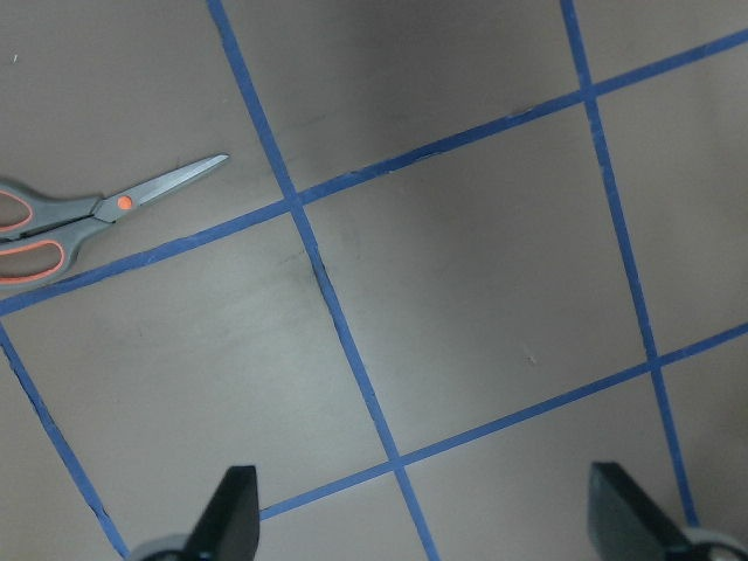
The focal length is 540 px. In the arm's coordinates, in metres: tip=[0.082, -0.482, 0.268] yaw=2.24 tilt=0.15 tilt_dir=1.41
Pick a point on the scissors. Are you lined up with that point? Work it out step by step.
Scissors: at (55, 224)
Going straight down, the gripper lands at: (357, 281)
Error right in the image ~ -0.219 m
Error up in the image ~ 0.051 m
Image right, in the arm's axes = (cos(yaw), sin(yaw)) = (cos(2.24), sin(2.24)) = (-0.620, 0.784)
Image up, in the arm's axes = (-sin(yaw), cos(yaw)) = (-0.784, -0.620)
Move = error right * image right + error up * image up = -0.219 * (-0.620, 0.784) + 0.051 * (-0.784, -0.620) = (0.096, -0.203) m
Goal = tip + move = (0.082, -0.482) + (0.096, -0.203) = (0.178, -0.685) m
Length of the move = sqrt(0.096**2 + (-0.203)**2) = 0.225 m
Lined up (within 0.02 m)? 0.225 >= 0.02, so no
